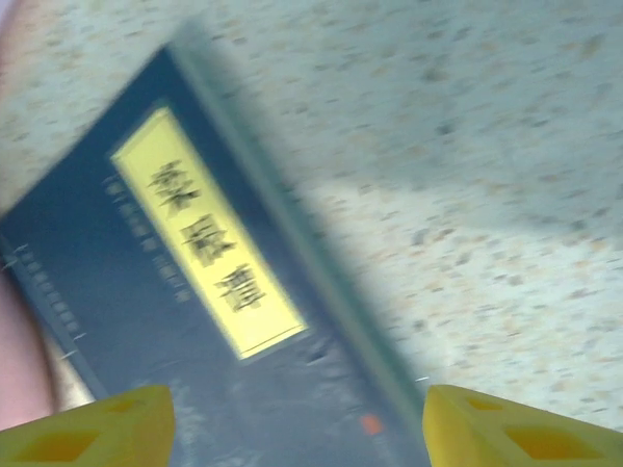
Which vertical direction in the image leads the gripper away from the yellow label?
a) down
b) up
a)
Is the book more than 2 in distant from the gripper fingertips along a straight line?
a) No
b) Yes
b)
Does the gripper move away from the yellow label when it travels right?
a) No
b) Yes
b)
